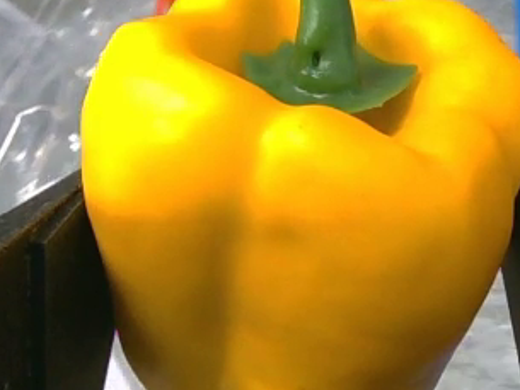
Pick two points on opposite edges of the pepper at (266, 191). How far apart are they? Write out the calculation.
True size ≈ 6.6 cm
Edges: (85, 101), (483, 300)
Apparent size = √((483 - 85)² + (300 - 101)²) = 445 px
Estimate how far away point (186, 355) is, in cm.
11.5
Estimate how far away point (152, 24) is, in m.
0.110
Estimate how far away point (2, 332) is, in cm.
9.0
